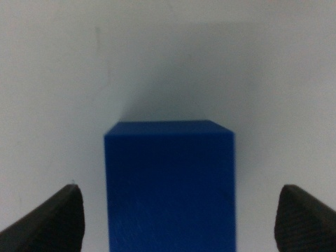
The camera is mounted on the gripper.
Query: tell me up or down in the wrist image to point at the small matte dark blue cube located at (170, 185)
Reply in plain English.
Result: The answer is up.
